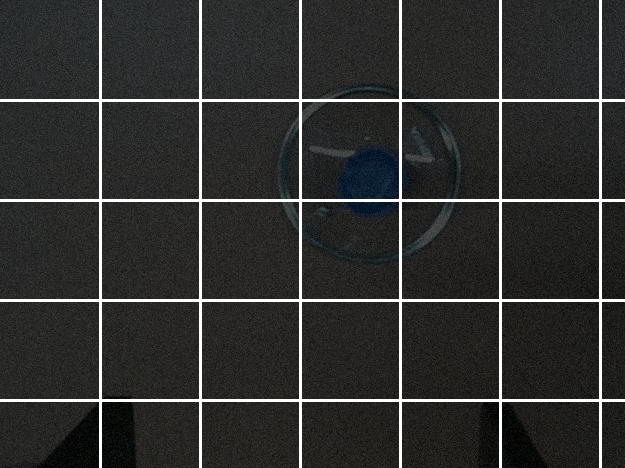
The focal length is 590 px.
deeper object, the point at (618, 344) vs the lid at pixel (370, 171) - the point at (618, 344)
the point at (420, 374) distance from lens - 23.8 inches
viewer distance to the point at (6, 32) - 21.8 inches
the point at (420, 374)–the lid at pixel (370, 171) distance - 9.1 inches
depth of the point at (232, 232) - 23.0 inches
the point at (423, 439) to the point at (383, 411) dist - 2.2 inches
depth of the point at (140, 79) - 21.9 inches
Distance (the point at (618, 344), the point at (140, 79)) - 21.2 inches
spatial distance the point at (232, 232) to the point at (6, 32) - 11.0 inches
